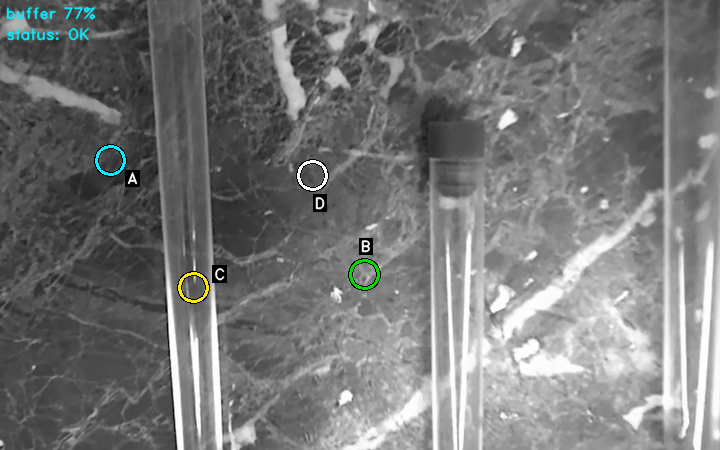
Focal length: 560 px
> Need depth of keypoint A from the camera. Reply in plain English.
Estimated at 16.4 cm.
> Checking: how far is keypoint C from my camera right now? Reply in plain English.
Depth: 17.2 cm.
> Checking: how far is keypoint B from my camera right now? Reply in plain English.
Keypoint B sits about 17.6 cm away.
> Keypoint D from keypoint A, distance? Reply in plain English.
~6.3 cm
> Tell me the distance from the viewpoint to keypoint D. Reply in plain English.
Roughly 16.9 cm from the viewpoint.
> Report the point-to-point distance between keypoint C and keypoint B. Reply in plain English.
I'd say 5.3 cm.
